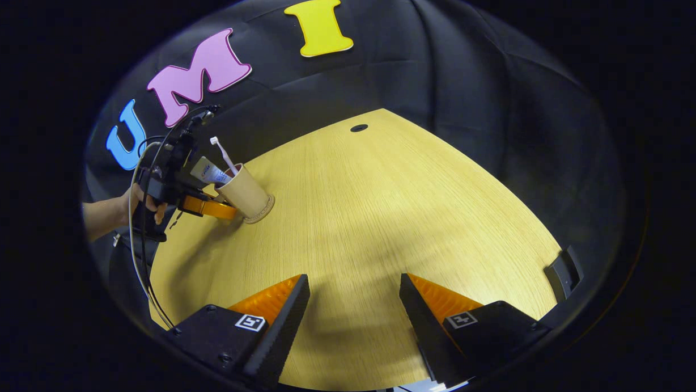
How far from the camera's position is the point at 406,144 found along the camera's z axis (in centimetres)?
36.5

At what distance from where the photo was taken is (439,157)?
30.3 cm

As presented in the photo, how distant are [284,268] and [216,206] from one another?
0.196 meters

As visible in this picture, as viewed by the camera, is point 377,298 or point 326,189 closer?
point 377,298

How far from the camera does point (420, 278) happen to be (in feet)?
0.411

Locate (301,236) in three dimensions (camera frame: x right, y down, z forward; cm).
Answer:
(-7.2, 7.2, 27.1)

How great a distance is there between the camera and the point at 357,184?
32.0 cm

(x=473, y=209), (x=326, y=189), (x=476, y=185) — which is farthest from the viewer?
(x=326, y=189)

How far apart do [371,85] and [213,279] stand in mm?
735

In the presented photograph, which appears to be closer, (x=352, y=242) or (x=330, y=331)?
(x=330, y=331)

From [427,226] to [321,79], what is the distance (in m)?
0.539

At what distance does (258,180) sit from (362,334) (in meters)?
0.470

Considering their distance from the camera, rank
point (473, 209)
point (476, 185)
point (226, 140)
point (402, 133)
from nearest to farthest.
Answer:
point (473, 209) → point (476, 185) → point (402, 133) → point (226, 140)

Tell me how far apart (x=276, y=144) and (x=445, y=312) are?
0.663m

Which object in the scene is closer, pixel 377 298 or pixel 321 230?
pixel 377 298

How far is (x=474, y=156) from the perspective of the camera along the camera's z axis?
19.45 inches

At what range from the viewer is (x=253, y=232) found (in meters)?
0.314

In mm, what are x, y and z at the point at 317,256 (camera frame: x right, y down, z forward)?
(-42, 94, 237)

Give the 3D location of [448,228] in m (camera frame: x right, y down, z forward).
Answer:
(0.127, 0.046, 0.202)

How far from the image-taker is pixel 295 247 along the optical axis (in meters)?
0.259

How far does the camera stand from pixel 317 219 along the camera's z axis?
0.944ft

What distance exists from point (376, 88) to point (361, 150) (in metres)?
0.317

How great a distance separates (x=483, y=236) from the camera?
173 millimetres
